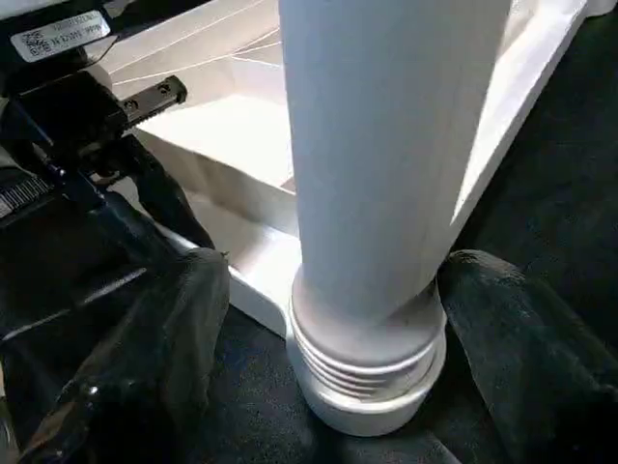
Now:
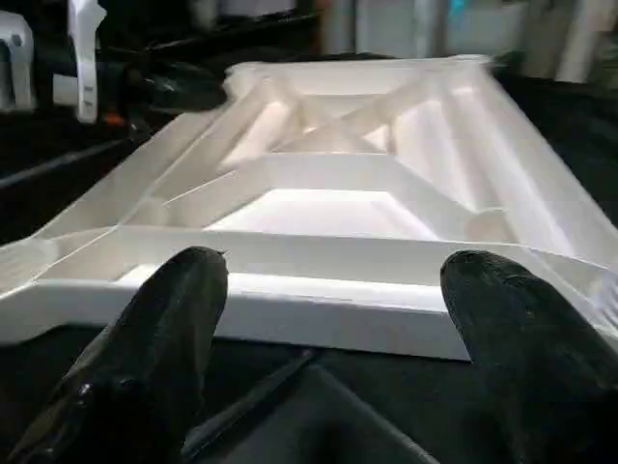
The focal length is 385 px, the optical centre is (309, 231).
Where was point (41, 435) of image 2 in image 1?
on the gripper
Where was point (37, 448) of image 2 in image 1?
on the gripper
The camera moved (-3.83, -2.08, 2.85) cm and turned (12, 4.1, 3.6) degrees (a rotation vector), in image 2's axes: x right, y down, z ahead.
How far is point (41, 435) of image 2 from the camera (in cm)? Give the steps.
In image 1: it moves with the camera, so can't triangulate
Depth by eye ≈ 5.0 cm
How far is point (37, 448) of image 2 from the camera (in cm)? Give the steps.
In image 1: it moves with the camera, so can't triangulate
Depth by eye ≈ 5.0 cm
